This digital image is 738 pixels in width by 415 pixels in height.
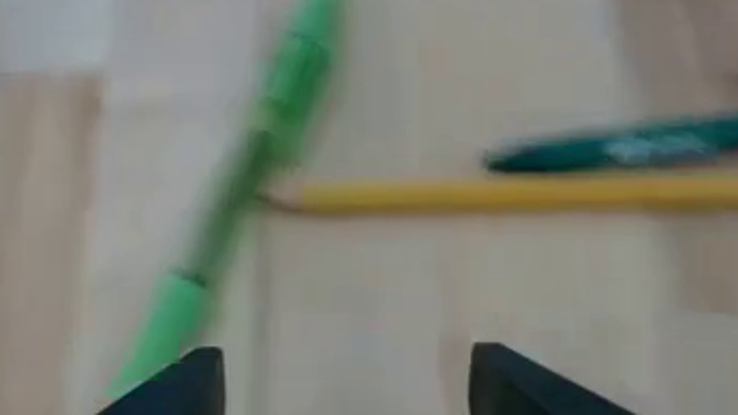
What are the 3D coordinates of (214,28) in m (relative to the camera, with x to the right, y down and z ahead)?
(-0.044, -0.050, 0.194)

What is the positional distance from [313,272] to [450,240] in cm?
3.3

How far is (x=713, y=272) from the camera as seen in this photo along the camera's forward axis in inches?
6.50

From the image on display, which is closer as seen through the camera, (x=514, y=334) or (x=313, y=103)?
(x=514, y=334)

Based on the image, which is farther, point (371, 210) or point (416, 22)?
point (416, 22)

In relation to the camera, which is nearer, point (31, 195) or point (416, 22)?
point (31, 195)

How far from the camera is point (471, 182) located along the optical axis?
0.570 feet

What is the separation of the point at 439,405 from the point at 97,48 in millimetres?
134

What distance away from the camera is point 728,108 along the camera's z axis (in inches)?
7.19

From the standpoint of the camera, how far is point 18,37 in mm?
194

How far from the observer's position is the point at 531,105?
0.183m

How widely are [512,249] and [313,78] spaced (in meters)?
0.068

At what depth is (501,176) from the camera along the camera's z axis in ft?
0.573

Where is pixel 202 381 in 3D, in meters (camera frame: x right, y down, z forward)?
(-0.022, 0.022, 0.086)

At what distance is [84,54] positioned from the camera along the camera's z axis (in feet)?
0.626

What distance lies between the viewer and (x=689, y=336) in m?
0.159

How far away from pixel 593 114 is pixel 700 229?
3.7 cm

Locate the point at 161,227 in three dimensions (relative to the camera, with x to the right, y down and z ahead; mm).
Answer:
(-52, 5, 169)

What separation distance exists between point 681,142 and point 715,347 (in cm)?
4.9

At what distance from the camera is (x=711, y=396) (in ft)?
0.505

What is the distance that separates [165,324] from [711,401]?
0.397 ft
